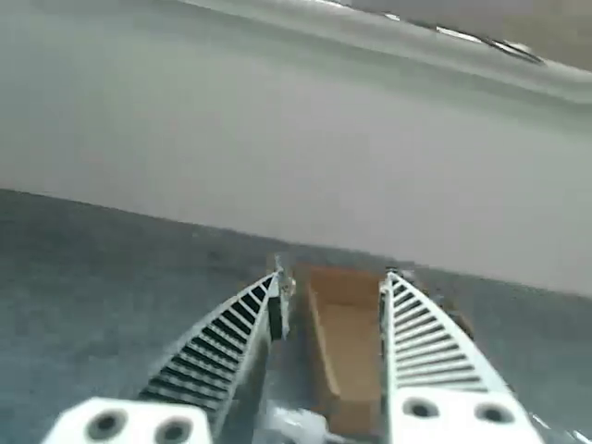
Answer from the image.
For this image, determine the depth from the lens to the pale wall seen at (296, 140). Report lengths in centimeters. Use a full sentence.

In camera coordinates, the pale wall seen at (296, 140) has a depth of 46.9 cm.

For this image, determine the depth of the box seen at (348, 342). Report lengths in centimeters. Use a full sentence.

In camera coordinates, the box seen at (348, 342) has a depth of 39.6 cm.

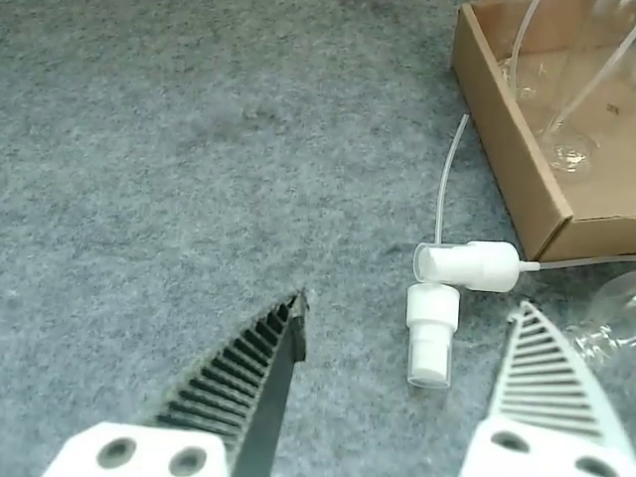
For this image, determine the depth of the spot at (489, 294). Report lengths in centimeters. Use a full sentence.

In camera coordinates, the spot at (489, 294) has a depth of 21.1 cm.

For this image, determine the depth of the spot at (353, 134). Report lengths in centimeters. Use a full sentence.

In camera coordinates, the spot at (353, 134) has a depth of 26.7 cm.

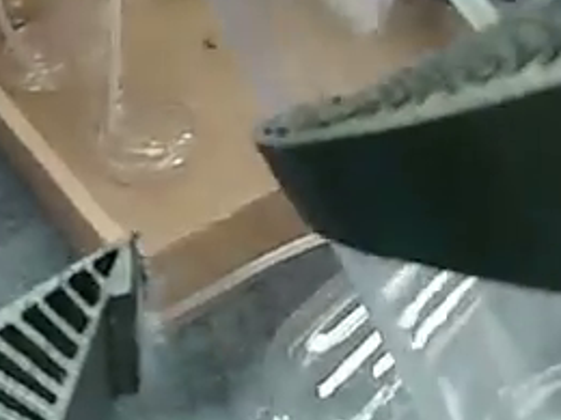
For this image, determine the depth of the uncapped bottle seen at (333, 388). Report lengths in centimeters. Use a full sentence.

In camera coordinates, the uncapped bottle seen at (333, 388) has a depth of 27.7 cm.

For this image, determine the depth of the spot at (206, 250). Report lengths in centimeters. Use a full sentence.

In camera coordinates, the spot at (206, 250) has a depth of 29.4 cm.

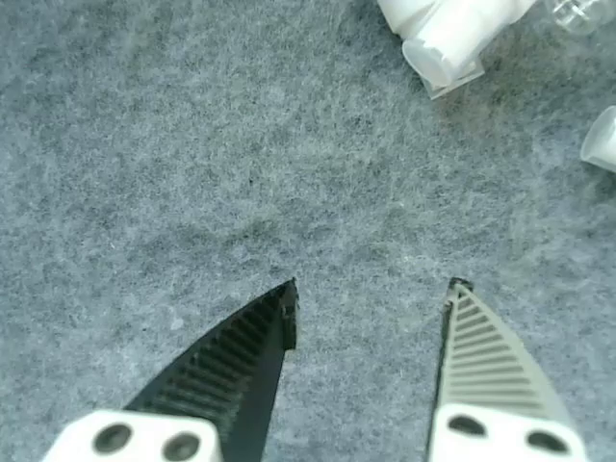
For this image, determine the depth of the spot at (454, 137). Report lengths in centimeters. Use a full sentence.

In camera coordinates, the spot at (454, 137) has a depth of 14.7 cm.

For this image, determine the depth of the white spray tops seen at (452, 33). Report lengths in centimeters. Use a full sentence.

In camera coordinates, the white spray tops seen at (452, 33) have a depth of 11.4 cm.

